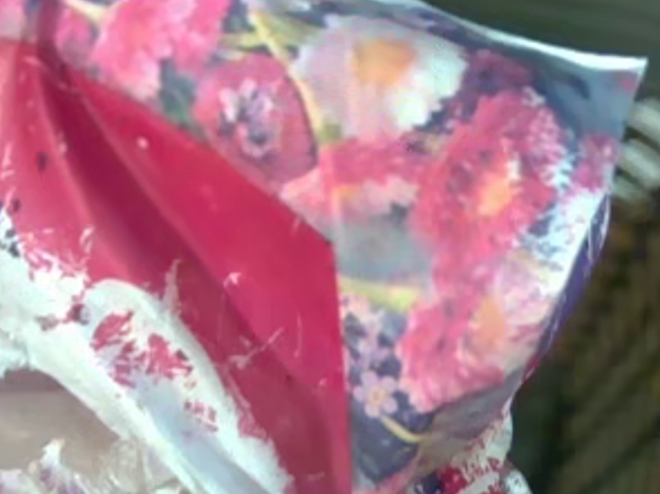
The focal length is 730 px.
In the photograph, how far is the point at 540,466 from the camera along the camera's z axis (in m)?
0.417

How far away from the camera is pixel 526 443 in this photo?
1.406ft

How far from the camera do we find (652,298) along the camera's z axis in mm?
332

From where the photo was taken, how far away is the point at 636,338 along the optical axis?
13.66 inches

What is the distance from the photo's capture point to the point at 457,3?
0.298 metres

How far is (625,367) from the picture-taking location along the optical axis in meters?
0.357

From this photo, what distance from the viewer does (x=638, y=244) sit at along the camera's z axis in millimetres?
341

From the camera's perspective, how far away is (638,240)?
340mm

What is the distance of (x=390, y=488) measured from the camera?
3.01 inches
